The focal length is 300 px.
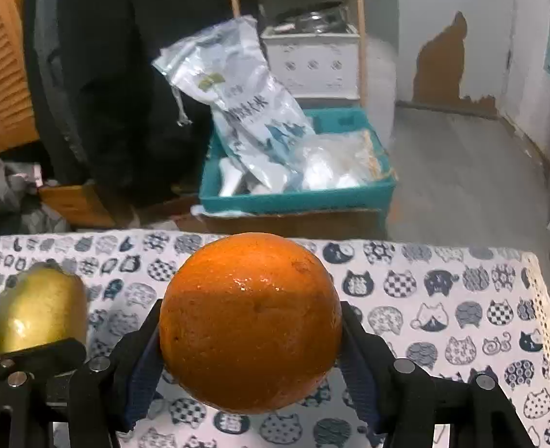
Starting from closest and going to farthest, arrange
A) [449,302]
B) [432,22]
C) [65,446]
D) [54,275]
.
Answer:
[54,275], [65,446], [449,302], [432,22]

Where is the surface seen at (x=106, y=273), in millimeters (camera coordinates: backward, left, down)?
(-389, 248, 73)

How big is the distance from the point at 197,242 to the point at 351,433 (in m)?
0.31

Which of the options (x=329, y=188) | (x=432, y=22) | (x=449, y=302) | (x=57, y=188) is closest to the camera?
(x=449, y=302)

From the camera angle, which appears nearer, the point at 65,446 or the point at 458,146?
the point at 65,446

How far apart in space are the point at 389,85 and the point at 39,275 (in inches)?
43.85

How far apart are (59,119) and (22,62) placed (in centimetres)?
25.4

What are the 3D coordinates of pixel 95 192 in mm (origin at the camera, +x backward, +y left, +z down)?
(-827, 567, -103)

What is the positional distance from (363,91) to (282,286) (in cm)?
69.9

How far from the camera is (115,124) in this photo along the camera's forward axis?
547 mm

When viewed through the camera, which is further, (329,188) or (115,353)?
(329,188)

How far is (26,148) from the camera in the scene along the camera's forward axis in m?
0.83

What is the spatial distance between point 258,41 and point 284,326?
610 millimetres

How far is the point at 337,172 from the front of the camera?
53.5 centimetres

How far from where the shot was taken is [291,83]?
66.3 cm

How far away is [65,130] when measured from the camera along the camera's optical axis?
21.95 inches

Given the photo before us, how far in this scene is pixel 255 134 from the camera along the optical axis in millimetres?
531

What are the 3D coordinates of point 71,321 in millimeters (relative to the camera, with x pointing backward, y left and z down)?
(-131, 112, 54)

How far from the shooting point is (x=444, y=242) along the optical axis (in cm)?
83.2

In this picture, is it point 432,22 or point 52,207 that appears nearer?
point 52,207

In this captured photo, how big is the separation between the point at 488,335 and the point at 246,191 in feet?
1.61

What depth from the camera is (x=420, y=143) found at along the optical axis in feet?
3.93

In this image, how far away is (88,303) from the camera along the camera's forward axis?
0.36 meters
